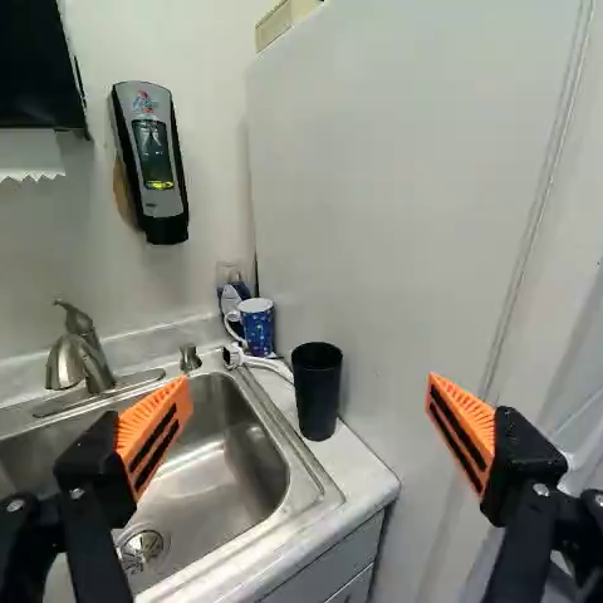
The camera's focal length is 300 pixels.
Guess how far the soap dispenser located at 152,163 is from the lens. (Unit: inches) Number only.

22.6

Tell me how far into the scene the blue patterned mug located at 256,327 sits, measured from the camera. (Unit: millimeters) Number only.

743

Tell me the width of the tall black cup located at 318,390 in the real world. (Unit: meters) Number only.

0.074

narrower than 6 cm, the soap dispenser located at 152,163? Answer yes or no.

No

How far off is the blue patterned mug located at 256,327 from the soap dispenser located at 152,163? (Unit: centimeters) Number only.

40.4

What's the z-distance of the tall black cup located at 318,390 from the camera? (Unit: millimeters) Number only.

488

